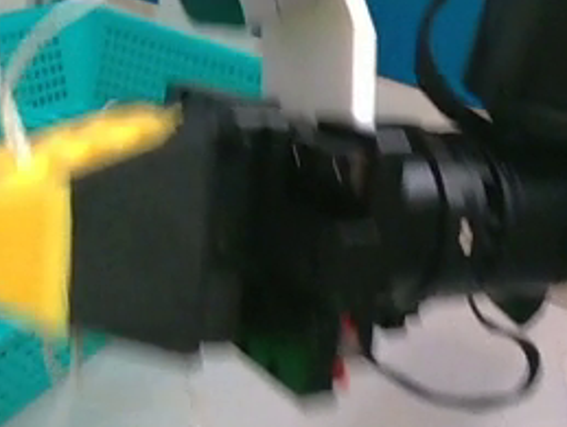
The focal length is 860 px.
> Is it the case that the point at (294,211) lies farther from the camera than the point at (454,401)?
no
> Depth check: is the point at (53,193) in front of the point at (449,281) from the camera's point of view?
yes
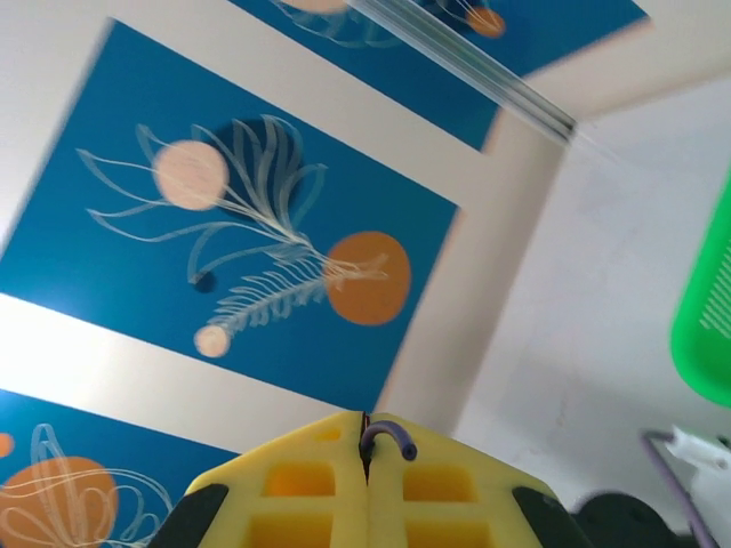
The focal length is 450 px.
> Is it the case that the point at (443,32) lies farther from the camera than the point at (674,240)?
yes
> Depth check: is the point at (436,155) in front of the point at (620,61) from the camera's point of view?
no
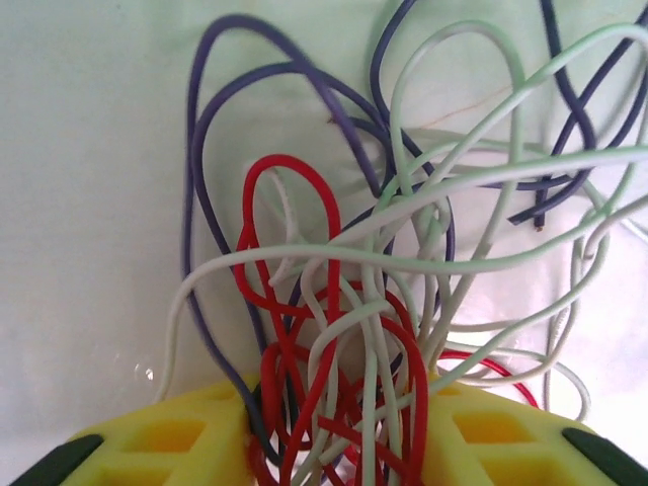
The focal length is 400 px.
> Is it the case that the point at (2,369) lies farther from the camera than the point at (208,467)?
yes
